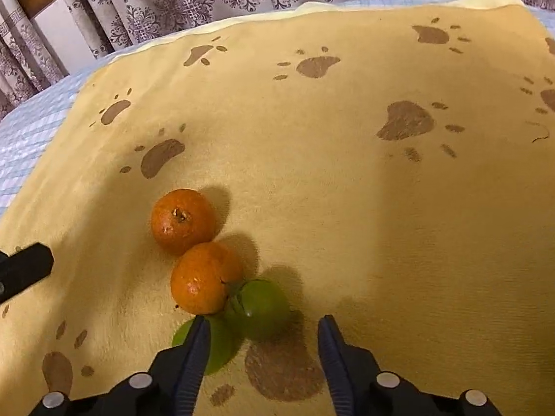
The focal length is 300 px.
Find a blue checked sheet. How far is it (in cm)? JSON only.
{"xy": [17, 144], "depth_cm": 41.0}
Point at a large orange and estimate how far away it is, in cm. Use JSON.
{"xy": [205, 273], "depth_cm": 13.8}
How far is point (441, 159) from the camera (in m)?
0.147
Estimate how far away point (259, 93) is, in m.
0.235
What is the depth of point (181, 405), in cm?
7.4
